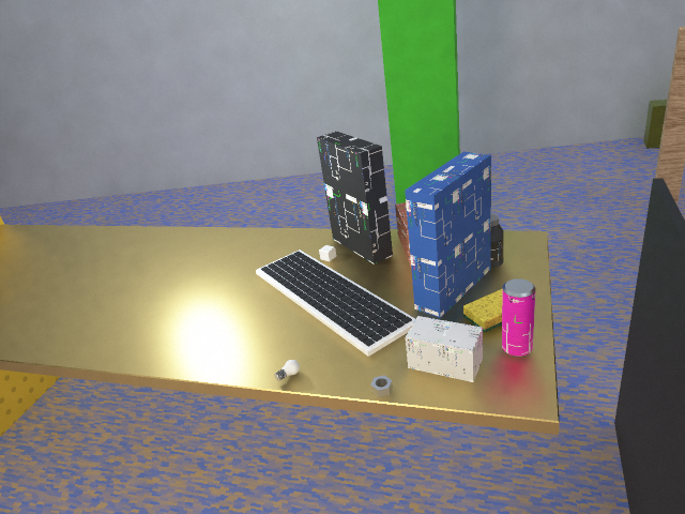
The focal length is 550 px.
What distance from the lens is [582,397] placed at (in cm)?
168.5

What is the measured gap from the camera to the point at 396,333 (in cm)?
104.5

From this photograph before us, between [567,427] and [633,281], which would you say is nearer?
[567,427]

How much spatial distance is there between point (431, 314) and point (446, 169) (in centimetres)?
28.7

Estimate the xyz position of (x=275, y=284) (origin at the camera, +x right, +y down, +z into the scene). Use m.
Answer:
(-0.154, 0.063, 1.260)

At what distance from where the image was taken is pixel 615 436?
1.547m

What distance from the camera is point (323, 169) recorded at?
4.392 ft

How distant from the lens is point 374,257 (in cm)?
129.5

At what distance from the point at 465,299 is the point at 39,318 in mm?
983

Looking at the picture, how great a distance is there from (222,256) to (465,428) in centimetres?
87.8

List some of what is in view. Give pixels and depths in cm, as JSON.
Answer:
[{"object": "bulb", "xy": [287, 369], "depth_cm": 98.5}, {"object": "box", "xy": [356, 194], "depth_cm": 124.6}, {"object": "can", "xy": [518, 317], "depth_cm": 91.9}]

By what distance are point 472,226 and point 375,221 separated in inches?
9.60

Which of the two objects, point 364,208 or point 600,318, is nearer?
point 364,208

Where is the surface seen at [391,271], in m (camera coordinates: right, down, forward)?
(0.112, 0.033, 1.267)

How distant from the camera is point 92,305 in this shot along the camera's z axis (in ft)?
4.304

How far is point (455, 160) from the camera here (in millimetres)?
1089

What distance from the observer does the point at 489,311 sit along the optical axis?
104.6 centimetres

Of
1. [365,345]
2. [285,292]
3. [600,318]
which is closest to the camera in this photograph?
[365,345]
